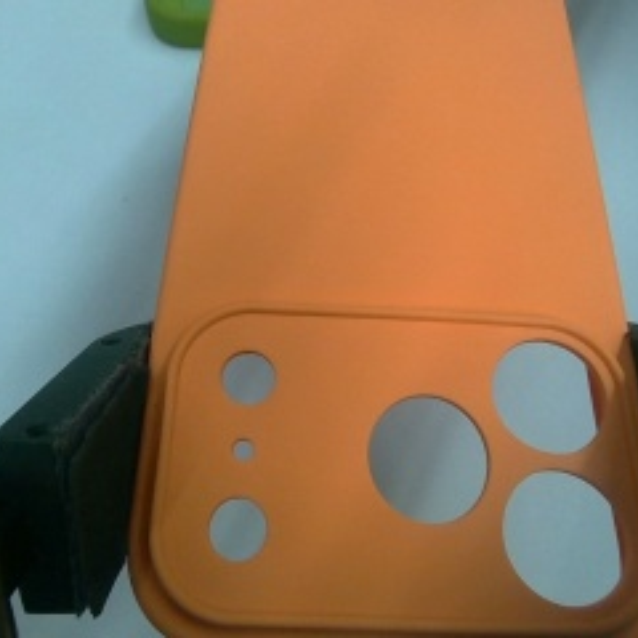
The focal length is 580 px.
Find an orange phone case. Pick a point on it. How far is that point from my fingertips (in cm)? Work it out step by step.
Where the fingertips would meet: at (386, 357), depth: about 11.4 cm
Orange phone case: at (389, 243), depth: about 8.8 cm
Ahead = object depth - fingertip depth = 8.8 - 11.4 = -2.6 cm
Right of the fingertips: about -0.2 cm
Down from the fingertips: about -1.9 cm
Total distance = sqrt(ahead^2 + right^2 + down^2) = sqrt((-2.6)^2 + (-0.2)^2 + (-1.9)^2) = 3.2 cm
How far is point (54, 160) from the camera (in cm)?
19.2
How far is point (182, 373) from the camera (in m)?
0.080
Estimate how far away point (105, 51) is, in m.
0.211
